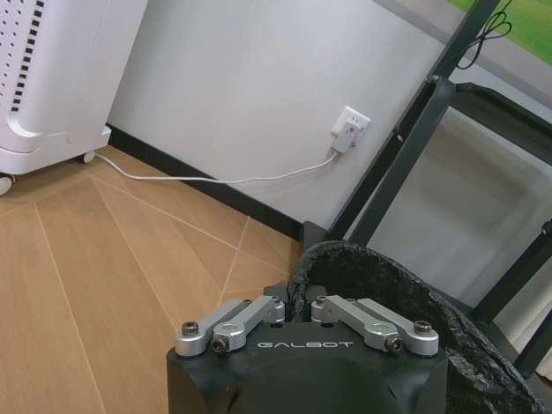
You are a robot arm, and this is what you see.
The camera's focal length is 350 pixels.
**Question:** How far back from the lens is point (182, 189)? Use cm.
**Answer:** 104.5 cm, roughly.

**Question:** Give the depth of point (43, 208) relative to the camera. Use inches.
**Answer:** Roughly 26.0 in.

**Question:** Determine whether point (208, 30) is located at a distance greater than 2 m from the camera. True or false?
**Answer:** false

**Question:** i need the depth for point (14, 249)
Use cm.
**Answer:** Roughly 53.9 cm.

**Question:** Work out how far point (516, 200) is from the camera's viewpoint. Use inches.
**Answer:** Roughly 41.5 in from the viewpoint.

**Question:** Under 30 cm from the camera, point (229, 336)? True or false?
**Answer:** true

